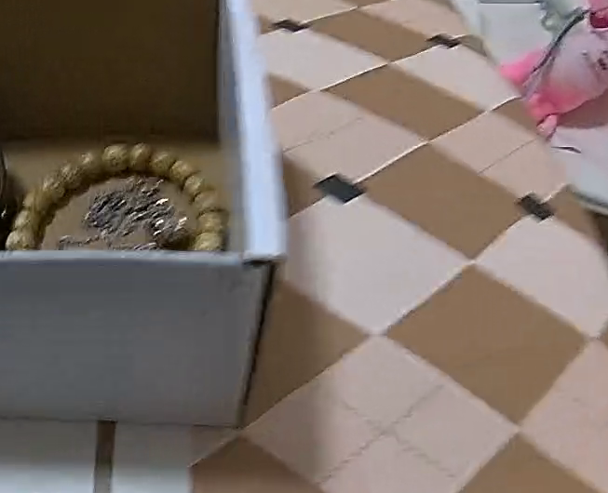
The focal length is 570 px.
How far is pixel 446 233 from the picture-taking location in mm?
202

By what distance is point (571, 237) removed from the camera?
0.216m

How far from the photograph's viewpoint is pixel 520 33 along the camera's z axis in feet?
2.751

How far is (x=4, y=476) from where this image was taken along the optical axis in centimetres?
12.2

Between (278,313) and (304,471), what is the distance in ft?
0.156

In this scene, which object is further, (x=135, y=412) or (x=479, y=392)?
(x=479, y=392)

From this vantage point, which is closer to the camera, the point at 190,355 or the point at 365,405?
the point at 190,355

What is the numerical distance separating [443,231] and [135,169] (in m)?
0.109

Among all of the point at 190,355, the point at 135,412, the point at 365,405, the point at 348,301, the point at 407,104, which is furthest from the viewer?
the point at 407,104

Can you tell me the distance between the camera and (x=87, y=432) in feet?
0.443

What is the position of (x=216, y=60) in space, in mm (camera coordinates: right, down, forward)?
(-26, -64, 189)

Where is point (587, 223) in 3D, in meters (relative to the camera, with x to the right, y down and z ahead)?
(0.121, -0.017, 0.224)

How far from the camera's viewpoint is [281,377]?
15.5cm

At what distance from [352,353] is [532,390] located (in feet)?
0.198

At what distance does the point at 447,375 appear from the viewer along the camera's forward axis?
0.165 metres

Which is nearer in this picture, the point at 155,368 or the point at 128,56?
the point at 155,368

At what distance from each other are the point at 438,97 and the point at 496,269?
0.098 meters

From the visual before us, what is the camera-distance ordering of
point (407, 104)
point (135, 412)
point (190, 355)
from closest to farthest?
point (190, 355)
point (135, 412)
point (407, 104)

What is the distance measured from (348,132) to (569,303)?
105 mm

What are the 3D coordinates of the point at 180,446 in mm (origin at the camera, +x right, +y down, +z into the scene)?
(-31, 51, 137)

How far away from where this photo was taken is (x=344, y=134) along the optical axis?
8.95 inches

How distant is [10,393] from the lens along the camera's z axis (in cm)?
12.1

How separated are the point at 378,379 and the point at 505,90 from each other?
186 mm
